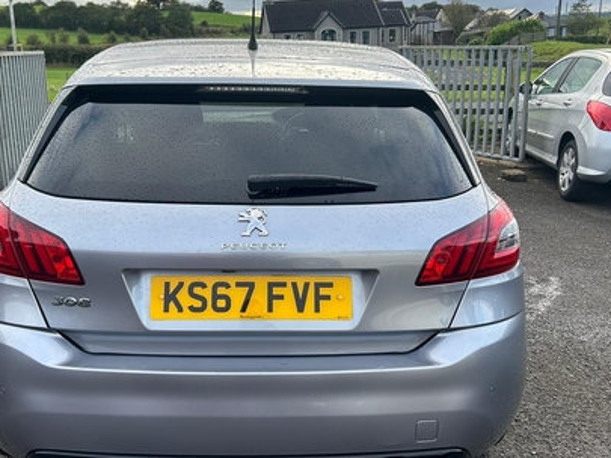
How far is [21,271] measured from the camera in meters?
2.10

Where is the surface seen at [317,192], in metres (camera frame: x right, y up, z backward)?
(0.04, 0.11, -2.18)

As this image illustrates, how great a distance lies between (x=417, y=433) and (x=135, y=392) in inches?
33.0

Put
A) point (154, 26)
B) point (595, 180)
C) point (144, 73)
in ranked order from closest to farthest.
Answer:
point (144, 73)
point (595, 180)
point (154, 26)

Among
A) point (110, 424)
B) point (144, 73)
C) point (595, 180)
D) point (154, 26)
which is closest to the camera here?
point (110, 424)

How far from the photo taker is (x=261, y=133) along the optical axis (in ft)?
7.60

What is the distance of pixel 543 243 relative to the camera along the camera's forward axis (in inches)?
248

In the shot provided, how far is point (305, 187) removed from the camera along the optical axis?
86.0 inches

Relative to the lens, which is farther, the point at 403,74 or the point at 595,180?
the point at 595,180

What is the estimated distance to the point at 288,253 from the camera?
203 centimetres

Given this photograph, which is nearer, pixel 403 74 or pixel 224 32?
pixel 403 74

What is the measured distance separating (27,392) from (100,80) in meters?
1.05

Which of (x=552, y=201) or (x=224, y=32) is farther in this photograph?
(x=224, y=32)

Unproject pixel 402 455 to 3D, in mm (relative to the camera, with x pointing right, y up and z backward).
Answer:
(288, -679, -2125)

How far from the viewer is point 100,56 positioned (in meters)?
2.86

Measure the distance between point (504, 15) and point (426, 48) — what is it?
2342 inches

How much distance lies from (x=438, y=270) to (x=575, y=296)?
3.23m

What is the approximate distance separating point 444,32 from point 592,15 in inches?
563

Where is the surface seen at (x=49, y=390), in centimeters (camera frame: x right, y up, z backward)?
(-75, -47, -203)

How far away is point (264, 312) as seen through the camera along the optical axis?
2047 millimetres

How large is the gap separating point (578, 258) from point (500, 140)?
4.97 meters

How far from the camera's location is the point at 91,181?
7.17 feet

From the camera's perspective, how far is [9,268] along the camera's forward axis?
6.97 ft
